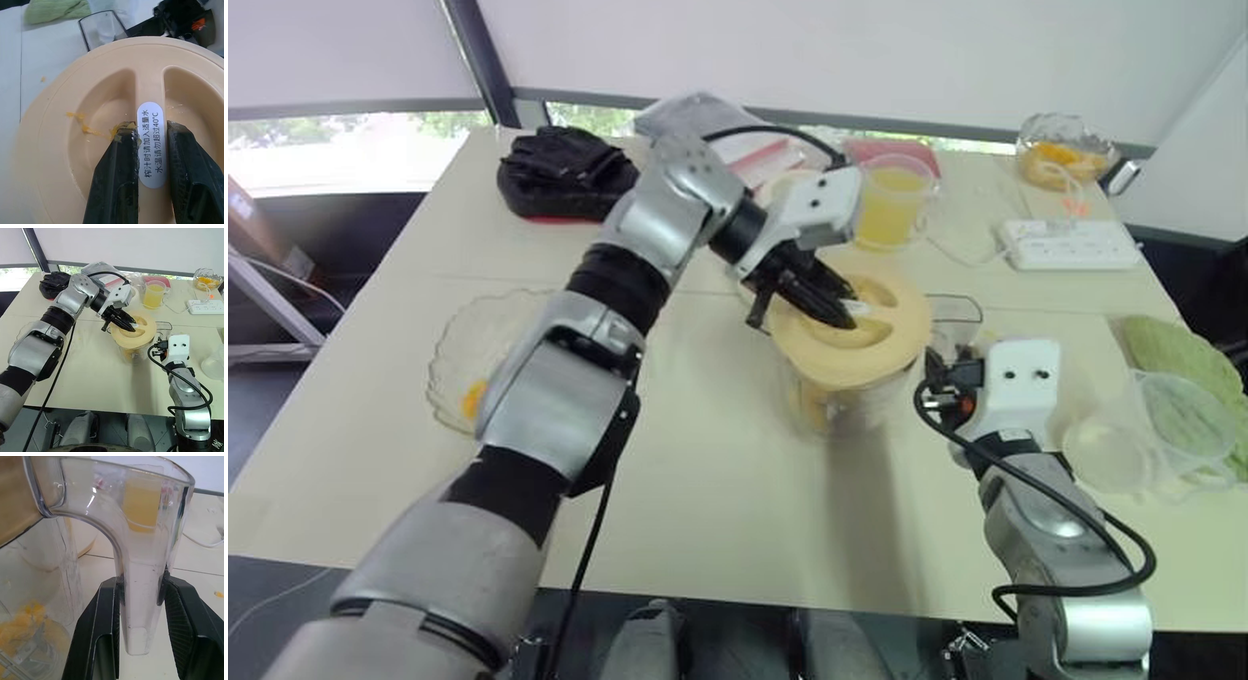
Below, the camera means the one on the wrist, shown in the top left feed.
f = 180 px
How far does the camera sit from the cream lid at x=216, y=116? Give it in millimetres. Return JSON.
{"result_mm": 109}
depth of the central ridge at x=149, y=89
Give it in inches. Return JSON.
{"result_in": 4.0}
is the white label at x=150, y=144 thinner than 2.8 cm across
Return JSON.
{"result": true}
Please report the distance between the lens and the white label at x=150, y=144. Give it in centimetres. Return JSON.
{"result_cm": 8.6}
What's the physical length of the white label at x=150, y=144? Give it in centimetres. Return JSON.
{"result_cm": 4.2}
